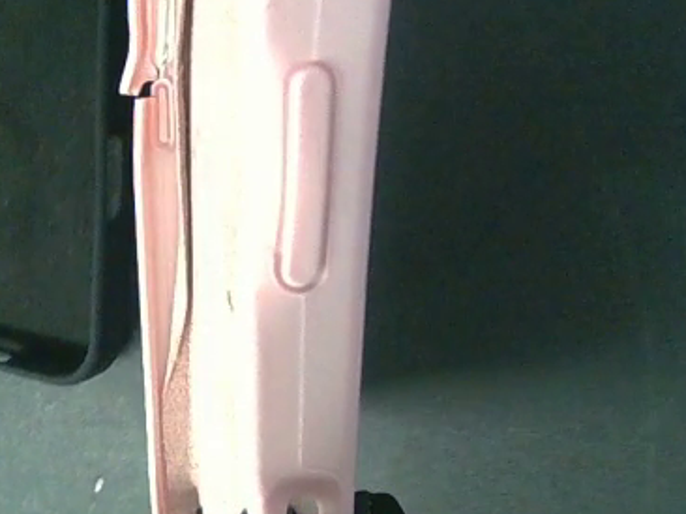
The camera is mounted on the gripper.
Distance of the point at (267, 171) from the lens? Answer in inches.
2.1
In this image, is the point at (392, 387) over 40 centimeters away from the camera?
no
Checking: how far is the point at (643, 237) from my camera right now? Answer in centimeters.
13.9
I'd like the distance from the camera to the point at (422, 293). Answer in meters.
0.155
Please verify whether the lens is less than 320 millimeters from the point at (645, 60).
yes
